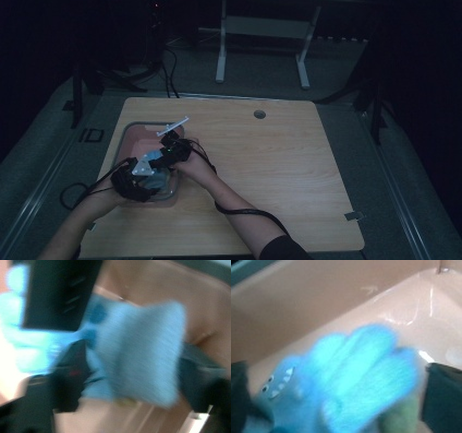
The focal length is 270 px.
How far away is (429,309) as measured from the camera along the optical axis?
0.231m

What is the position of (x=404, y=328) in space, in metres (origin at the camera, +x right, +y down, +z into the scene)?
(0.045, -0.014, 0.226)

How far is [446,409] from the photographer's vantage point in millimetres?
88

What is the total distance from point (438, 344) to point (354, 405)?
12.4cm

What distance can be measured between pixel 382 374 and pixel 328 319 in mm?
136

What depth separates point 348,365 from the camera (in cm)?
12.3

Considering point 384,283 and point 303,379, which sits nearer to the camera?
point 303,379

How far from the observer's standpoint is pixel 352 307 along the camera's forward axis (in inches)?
9.57

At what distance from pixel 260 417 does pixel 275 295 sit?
10.1 cm

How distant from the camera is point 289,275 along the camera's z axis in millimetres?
194

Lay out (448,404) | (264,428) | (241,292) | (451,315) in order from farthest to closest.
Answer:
(451,315) > (241,292) > (264,428) > (448,404)

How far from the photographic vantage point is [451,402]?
86 millimetres

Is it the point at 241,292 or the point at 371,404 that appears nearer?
the point at 371,404

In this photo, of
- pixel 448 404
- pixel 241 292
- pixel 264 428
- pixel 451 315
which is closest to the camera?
pixel 448 404

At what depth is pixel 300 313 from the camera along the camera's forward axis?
0.219 m

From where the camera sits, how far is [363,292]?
238 millimetres

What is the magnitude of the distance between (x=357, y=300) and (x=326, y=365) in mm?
117

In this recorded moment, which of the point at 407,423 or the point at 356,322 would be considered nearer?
the point at 407,423

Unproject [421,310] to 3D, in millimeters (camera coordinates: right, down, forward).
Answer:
(59, -28, 232)

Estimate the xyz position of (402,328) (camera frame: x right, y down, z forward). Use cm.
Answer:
(4.3, -1.4, 22.6)

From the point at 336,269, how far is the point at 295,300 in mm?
39

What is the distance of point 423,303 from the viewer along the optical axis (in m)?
0.235
